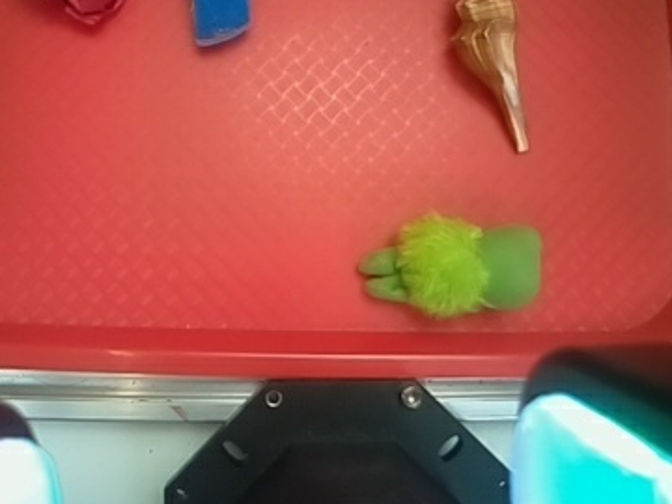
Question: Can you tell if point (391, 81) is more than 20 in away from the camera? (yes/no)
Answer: no

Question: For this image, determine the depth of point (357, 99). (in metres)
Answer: about 0.308 m

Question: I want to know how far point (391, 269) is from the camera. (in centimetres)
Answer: about 30.8 cm

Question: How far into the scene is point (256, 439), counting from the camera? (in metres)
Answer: about 0.293 m

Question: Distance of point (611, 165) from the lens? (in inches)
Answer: about 12.8 in

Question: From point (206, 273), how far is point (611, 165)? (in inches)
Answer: about 8.5 in

